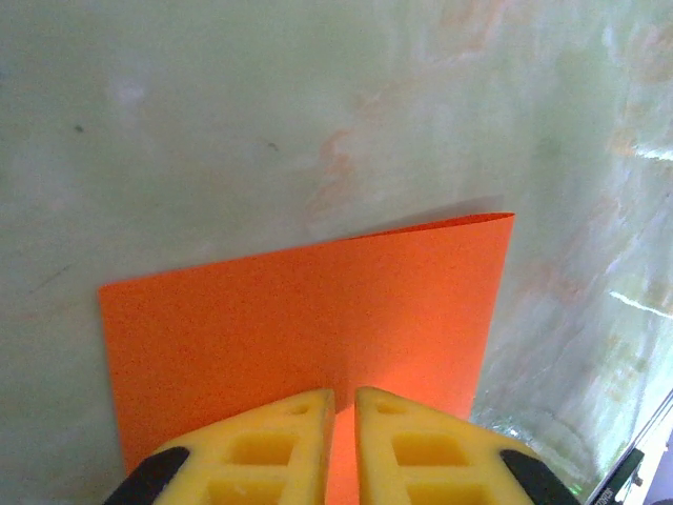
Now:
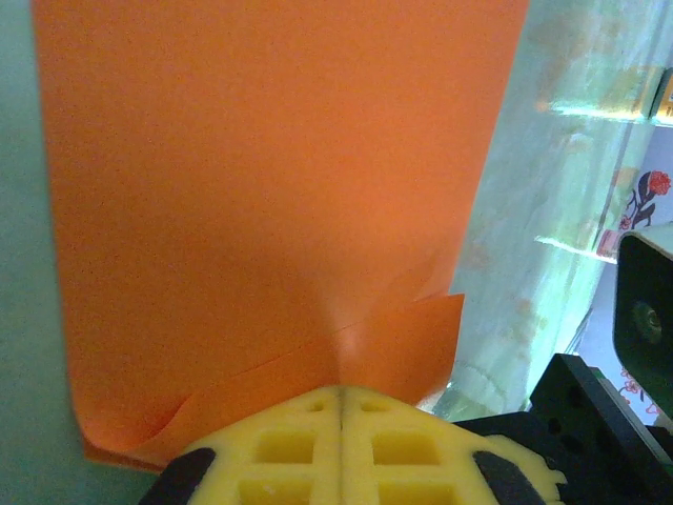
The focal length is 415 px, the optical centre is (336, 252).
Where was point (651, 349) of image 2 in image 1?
out of view
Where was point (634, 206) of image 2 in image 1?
out of view
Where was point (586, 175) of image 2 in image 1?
[645, 274]
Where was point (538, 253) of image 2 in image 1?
[582, 367]
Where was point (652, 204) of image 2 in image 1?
out of view
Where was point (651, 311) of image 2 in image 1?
out of view
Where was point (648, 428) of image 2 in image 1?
out of view
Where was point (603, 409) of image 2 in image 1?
out of view
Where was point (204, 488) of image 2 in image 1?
on the gripper
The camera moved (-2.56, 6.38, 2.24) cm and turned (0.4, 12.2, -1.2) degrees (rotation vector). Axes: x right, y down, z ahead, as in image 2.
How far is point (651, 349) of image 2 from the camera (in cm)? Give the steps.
In image 1: out of view, so can't triangulate
Depth ≈ 9.9 cm
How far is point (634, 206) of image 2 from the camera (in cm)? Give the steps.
In image 1: out of view, so can't triangulate
Depth ≈ 54.7 cm
